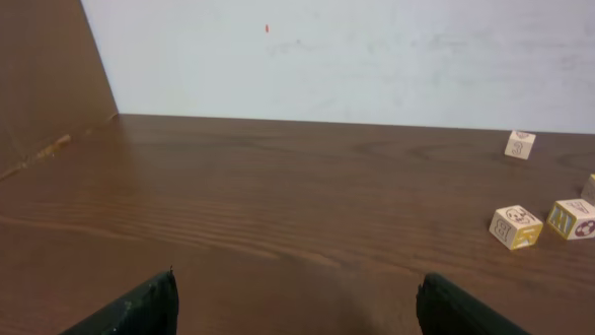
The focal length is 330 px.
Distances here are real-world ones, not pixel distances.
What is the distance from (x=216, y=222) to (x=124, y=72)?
0.46 metres

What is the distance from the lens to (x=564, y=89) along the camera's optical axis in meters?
0.51

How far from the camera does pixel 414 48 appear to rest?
1.726 ft

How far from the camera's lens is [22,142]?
1.731 feet

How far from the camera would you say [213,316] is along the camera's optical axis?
0.912 feet

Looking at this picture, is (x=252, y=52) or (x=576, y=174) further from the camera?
(x=252, y=52)

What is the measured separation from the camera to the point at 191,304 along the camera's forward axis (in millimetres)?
289

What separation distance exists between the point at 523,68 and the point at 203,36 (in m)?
0.53

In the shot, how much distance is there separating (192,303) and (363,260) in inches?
6.52

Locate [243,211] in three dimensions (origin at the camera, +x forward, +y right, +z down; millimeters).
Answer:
(401, -66, 54)

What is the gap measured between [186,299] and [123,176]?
0.27m

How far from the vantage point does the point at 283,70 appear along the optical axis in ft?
1.94

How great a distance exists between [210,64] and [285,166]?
27.2 centimetres

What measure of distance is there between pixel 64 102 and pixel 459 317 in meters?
0.71

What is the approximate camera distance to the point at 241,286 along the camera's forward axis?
0.995 ft

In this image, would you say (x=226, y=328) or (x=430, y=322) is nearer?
(x=430, y=322)

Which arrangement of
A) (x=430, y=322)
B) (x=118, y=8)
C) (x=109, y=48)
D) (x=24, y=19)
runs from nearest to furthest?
1. (x=430, y=322)
2. (x=24, y=19)
3. (x=118, y=8)
4. (x=109, y=48)

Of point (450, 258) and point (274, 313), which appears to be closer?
point (274, 313)

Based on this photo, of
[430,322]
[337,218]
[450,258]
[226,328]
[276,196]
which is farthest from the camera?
[276,196]

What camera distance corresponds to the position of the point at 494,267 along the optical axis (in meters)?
0.31

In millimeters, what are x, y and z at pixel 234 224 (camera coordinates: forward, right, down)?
(381, -73, 66)

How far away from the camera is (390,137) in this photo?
556 millimetres

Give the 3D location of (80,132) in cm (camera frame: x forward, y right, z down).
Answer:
(62.8, -41.6, -6.7)
